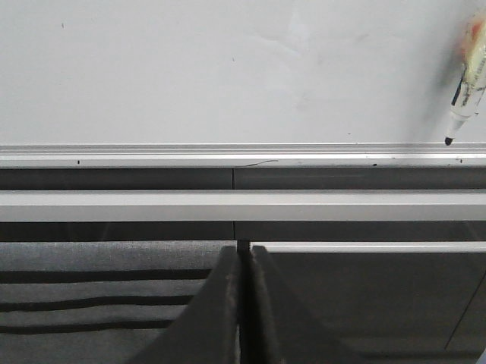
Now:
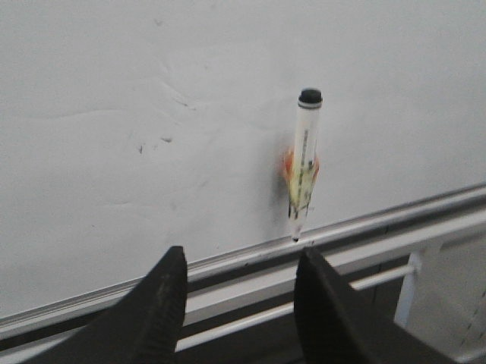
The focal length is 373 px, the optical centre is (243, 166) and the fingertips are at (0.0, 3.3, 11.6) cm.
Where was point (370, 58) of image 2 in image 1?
out of view
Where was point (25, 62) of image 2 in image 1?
out of view
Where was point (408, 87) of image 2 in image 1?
out of view
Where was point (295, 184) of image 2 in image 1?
[478, 52]
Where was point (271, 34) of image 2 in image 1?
out of view
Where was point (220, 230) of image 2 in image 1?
[360, 109]
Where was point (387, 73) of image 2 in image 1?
out of view
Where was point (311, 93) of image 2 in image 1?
out of view
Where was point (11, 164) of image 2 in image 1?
out of view
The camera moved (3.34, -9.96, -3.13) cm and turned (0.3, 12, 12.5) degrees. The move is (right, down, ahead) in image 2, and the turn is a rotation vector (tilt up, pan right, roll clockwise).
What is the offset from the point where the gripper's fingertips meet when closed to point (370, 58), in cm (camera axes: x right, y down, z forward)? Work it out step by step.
In image 1: out of view, so can't triangulate
Depth: about 26.0 cm
Right of the camera = (x - centre x) * depth / focal length = (370 - 243) * 26.0 / 373 = 8.9 cm
Down from the camera = (y - centre y) * depth / focal length = (58 - 166) * 26.0 / 373 = -7.5 cm
From the fingertips = (right, down, depth) - fingertips = (8.9, -7.5, 26.0) - (0.0, 3.3, 11.6) = (8.9, -10.8, 14.4) cm
Between the fingers? no
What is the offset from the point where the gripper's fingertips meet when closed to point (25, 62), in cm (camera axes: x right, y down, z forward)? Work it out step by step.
In image 1: out of view, so can't triangulate
Depth: about 19.9 cm
Right of the camera = (x - centre x) * depth / focal length = (25 - 243) * 19.9 / 373 = -11.6 cm
Down from the camera = (y - centre y) * depth / focal length = (62 - 166) * 19.9 / 373 = -5.5 cm
From the fingertips = (right, down, depth) - fingertips = (-11.6, -5.5, 19.9) - (0.0, 3.3, 11.6) = (-11.6, -8.8, 8.3) cm
Between the fingers? no
